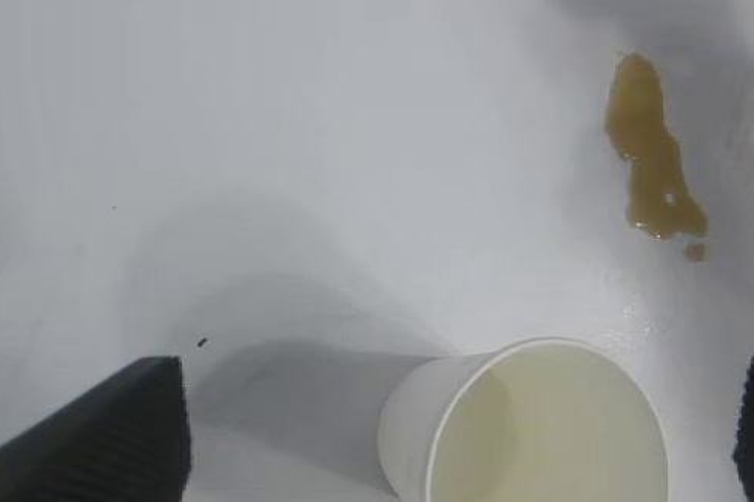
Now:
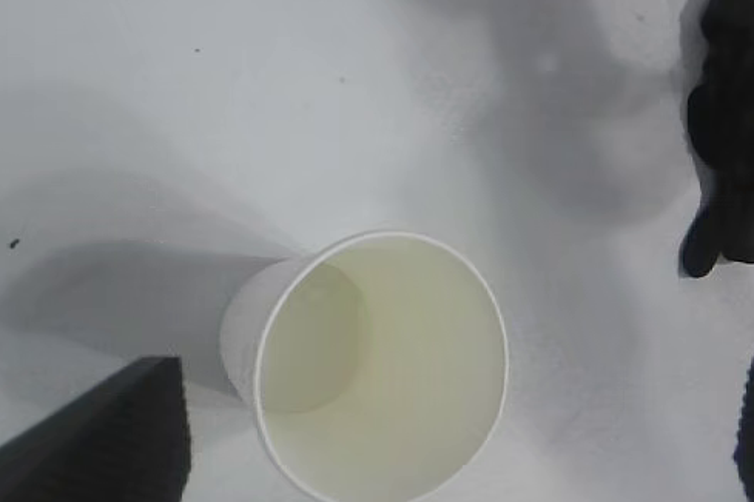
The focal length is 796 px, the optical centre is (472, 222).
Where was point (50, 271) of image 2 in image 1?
[231, 370]
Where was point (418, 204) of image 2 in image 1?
[563, 304]
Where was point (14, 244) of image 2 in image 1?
[202, 342]
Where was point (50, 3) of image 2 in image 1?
[240, 127]
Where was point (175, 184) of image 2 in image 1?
[340, 287]
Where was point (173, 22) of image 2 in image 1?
[343, 139]
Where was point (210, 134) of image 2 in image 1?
[372, 240]
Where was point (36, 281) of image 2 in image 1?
[219, 379]
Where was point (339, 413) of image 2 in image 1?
out of view
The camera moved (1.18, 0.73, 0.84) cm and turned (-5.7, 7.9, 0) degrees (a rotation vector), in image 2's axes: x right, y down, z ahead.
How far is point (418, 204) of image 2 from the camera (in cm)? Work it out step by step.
Same point in image 1: (563, 304)
Lens distortion: small
With the camera's turn undone = (563, 304) rotated by (5.7, -7.9, 0) degrees = (453, 224)
Shift in x = 453 - 418 = 35 px
Pixels from centre = 453 - 472 = -19 px
Depth = (focal length · move right - pixels from centre · move ahead) / shift = (796 · 1.18 - (-19) · 0.84) / 35 = (939.28 - (-15.96)) / 35 = 955.24 / 35 = 27.3 cm
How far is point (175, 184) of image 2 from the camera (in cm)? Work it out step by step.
Same point in image 1: (340, 287)
Lens distortion: small
With the camera's turn undone = (340, 287) rotated by (5.7, -7.9, 0) degrees = (224, 208)
Shift in x = 224 - 175 = 49 px
Pixels from centre = 224 - 472 = -248 px
Depth = (focal length · move right - pixels from centre · move ahead) / shift = (796 · 1.18 - (-248) · 0.84) / 49 = (939.28 - (-208.32)) / 49 = 1147.6 / 49 = 23.4 cm
